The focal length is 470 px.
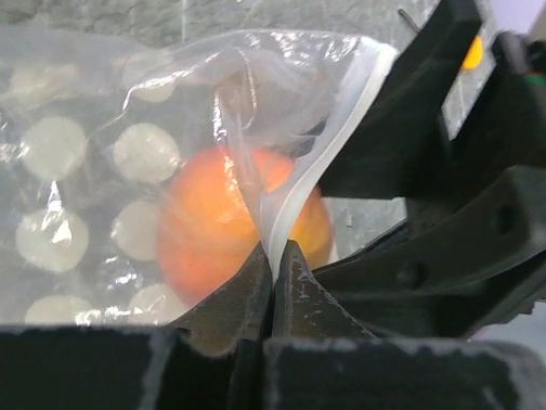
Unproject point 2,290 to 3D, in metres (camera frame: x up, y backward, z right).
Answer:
(-0.051, -0.290, -0.161)

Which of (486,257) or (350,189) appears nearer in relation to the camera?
(486,257)

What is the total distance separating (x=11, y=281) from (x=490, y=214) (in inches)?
11.01

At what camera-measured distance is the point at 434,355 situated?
33mm

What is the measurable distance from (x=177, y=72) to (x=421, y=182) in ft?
0.71

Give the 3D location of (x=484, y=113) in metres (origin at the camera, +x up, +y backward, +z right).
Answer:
(0.030, -0.150, 0.070)

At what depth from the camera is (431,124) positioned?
185mm

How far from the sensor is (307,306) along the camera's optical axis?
0.09m

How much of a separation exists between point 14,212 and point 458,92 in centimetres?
48.1

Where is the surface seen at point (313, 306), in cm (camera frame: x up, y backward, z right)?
(-1.9, -9.0, 0.8)

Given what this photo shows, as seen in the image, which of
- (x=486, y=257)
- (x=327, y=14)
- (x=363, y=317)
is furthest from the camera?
(x=327, y=14)

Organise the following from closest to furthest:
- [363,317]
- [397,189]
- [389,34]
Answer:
[363,317] → [397,189] → [389,34]

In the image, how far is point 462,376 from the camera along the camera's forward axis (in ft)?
0.10

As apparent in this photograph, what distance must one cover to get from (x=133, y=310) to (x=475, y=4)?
25.4 centimetres

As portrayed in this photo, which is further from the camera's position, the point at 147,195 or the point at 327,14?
the point at 327,14

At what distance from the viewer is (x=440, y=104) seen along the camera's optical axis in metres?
0.18

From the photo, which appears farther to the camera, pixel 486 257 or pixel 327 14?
pixel 327 14

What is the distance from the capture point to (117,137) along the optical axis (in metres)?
0.32

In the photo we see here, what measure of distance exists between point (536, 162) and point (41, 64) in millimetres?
308

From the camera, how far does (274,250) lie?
12.9 centimetres

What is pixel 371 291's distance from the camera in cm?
14.2

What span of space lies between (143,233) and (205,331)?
0.24 metres

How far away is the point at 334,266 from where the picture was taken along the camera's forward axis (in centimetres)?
15.6
